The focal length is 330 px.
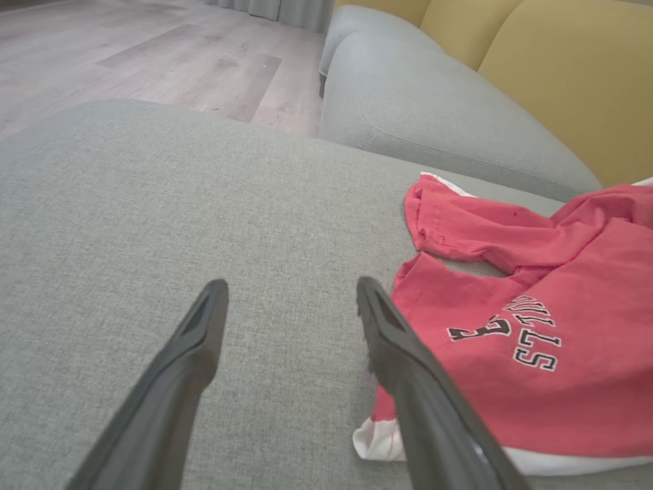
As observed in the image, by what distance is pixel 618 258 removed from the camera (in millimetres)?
247

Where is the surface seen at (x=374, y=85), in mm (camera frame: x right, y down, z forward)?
(108, -366, 790)

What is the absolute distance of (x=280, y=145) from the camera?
0.37 m

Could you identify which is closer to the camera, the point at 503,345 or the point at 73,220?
the point at 503,345

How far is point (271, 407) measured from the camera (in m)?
0.16

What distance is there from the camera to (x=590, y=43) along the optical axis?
954 mm

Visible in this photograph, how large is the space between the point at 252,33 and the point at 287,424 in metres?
3.03

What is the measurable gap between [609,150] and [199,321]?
101.2 centimetres

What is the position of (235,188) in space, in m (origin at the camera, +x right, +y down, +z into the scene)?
(-0.077, -0.047, 0.274)

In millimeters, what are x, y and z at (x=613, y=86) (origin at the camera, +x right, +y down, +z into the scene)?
(680, -376, 841)

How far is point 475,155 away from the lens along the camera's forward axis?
2.121ft

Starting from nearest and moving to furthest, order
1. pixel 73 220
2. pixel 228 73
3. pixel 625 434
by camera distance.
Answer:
pixel 625 434 → pixel 73 220 → pixel 228 73

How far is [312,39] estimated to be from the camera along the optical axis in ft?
9.70

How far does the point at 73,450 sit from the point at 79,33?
223.2 centimetres

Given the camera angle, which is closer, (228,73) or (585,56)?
(585,56)

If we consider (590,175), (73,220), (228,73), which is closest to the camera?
(73,220)

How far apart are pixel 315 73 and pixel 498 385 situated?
88.85 inches

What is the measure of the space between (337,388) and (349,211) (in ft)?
0.52

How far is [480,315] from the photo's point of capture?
0.23m

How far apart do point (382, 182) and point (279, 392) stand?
0.819ft

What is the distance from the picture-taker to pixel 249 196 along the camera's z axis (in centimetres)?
27.1

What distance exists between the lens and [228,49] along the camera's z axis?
2.04 metres

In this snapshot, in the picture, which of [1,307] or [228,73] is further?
[228,73]
